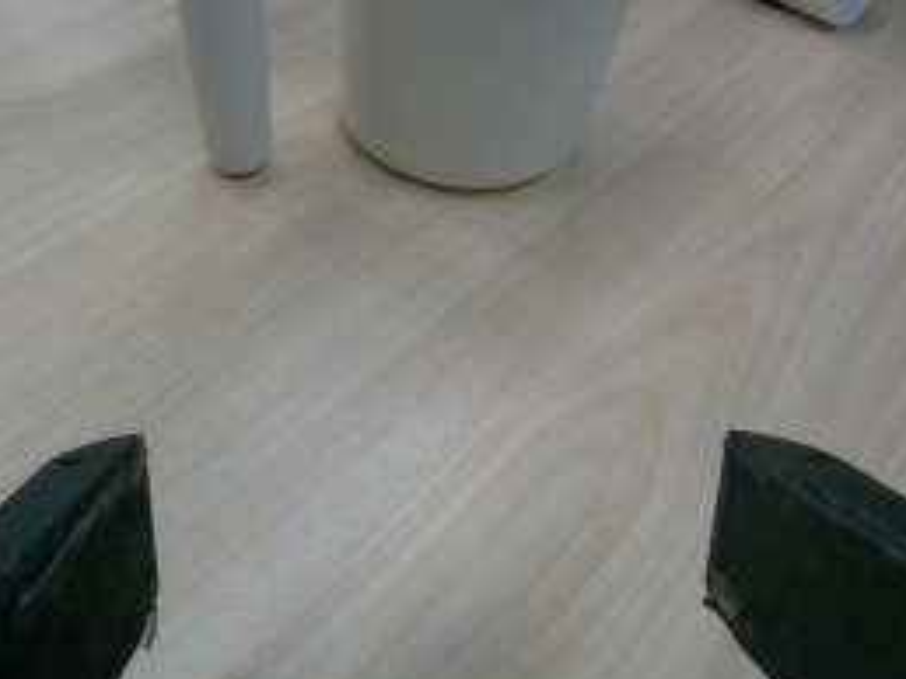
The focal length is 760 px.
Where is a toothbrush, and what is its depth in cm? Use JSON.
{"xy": [229, 89], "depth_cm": 17.7}
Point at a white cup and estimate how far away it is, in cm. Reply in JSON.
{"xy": [480, 89], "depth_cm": 17.9}
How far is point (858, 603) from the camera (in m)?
0.072
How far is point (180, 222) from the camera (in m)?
0.191
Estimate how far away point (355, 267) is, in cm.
18.6
